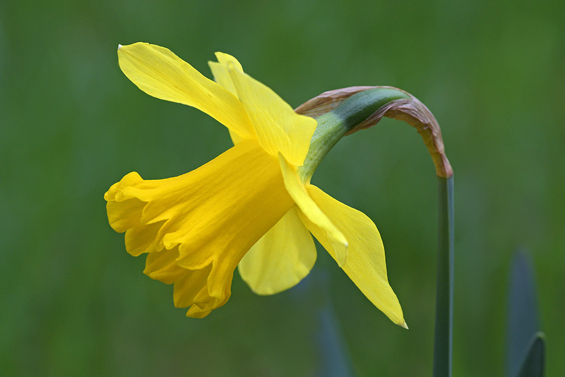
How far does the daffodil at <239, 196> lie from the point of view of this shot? It's roughly 14.8 cm from the lens.
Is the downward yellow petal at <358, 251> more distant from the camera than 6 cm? Yep.
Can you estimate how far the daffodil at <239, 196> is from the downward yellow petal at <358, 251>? It comes to 2.8 cm.
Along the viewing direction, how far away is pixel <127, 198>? 14.8 cm, roughly.
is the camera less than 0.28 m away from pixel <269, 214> Yep.
